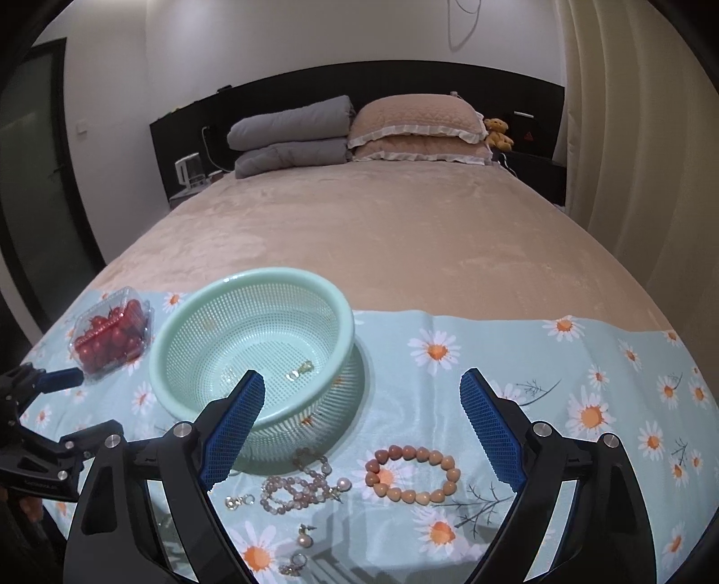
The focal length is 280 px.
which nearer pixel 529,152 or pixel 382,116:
pixel 382,116
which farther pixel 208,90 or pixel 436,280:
pixel 208,90
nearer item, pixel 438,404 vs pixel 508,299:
pixel 438,404
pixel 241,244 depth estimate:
557 millimetres
